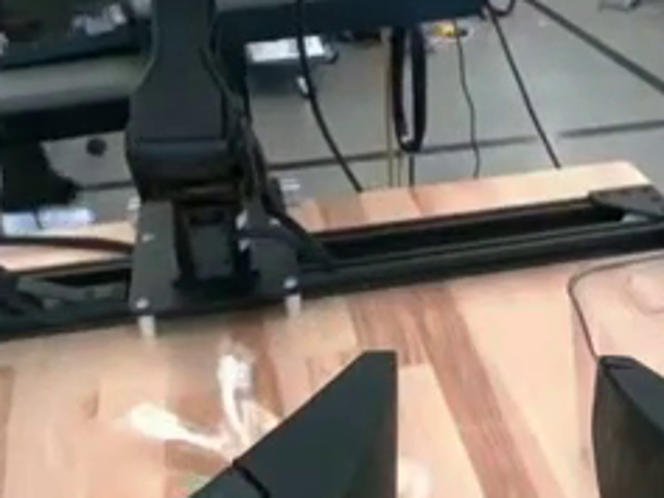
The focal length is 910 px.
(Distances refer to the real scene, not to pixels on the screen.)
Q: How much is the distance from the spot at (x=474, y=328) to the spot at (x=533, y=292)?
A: roughly 6.6 cm
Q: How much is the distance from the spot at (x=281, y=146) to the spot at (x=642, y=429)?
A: roughly 309.4 cm
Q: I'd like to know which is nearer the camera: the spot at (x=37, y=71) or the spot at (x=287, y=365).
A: the spot at (x=287, y=365)
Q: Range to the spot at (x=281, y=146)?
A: roughly 314.9 cm
